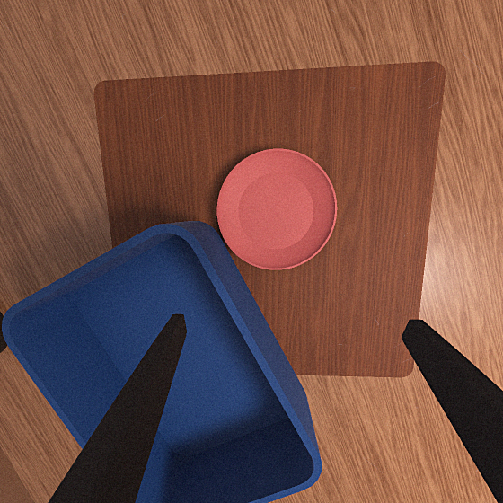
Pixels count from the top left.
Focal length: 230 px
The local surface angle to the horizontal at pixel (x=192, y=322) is 0 deg.
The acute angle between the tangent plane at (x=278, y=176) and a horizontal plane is 3 deg.
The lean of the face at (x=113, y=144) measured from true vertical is 90 deg.
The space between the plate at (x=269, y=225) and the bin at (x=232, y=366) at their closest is 0.6 centimeters.
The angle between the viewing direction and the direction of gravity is 10 deg.
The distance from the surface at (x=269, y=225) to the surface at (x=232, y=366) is 19.5 centimeters.
